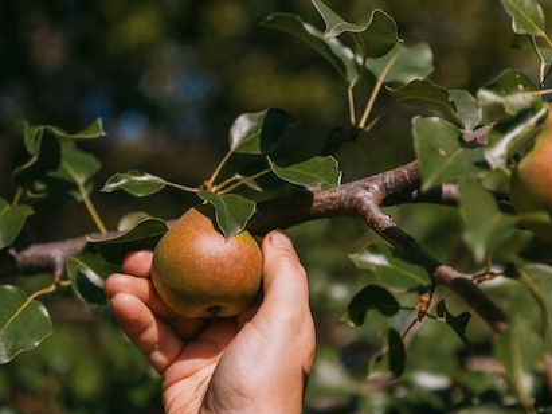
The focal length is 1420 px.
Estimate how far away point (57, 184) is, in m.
0.851
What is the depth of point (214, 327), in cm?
84.1
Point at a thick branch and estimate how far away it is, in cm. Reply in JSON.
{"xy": [262, 221], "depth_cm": 77.1}
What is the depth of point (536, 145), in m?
0.641
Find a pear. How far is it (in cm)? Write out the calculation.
Pixel: (206, 269)
Opposite edges: (156, 246), (258, 291)
Size in pixels = sqrt((258 - 156)^2 + (291 - 246)^2) = 111 px
Real size: about 5.7 cm
Depth = focal length * real size / size in pixels = 1420 * 5.7 / 111 = 72.9 cm
